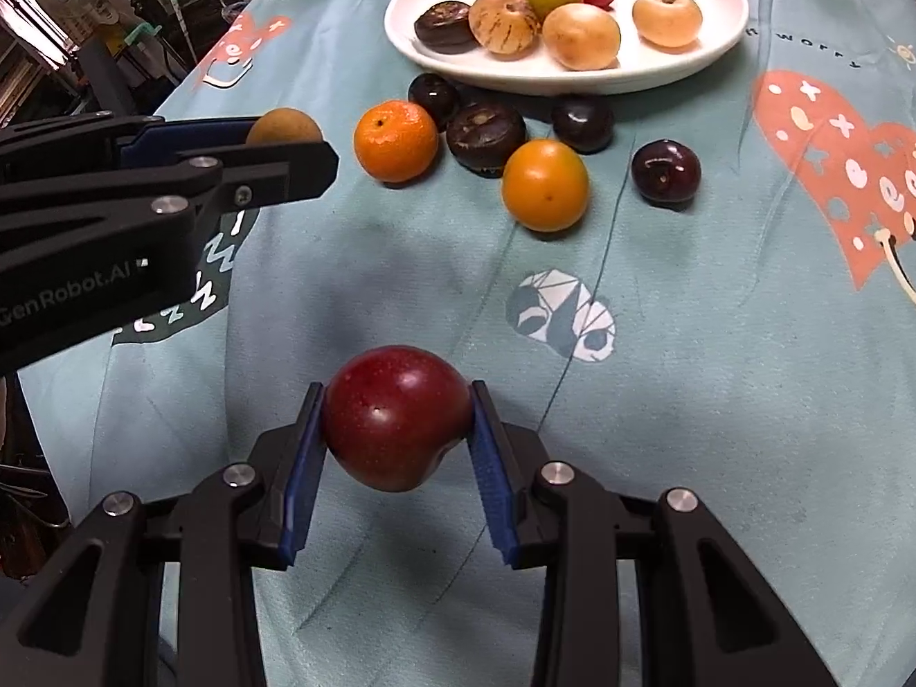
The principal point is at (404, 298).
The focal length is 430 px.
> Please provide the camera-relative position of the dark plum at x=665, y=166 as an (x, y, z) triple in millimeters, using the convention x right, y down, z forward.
109, -50, 146
